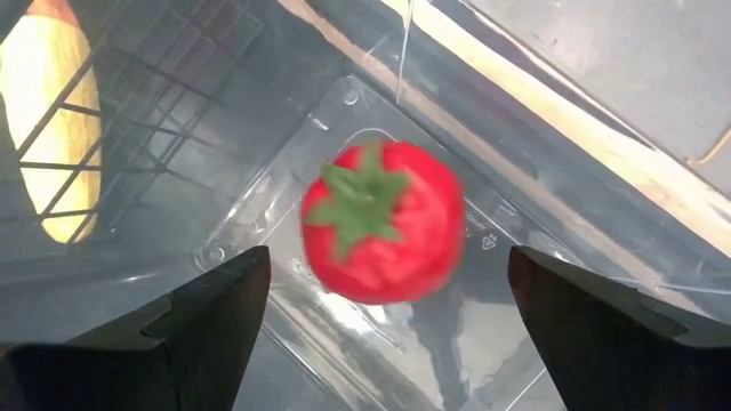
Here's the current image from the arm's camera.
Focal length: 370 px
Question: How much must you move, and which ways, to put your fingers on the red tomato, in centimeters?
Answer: left 0.4; up 0.4; forward 2.3

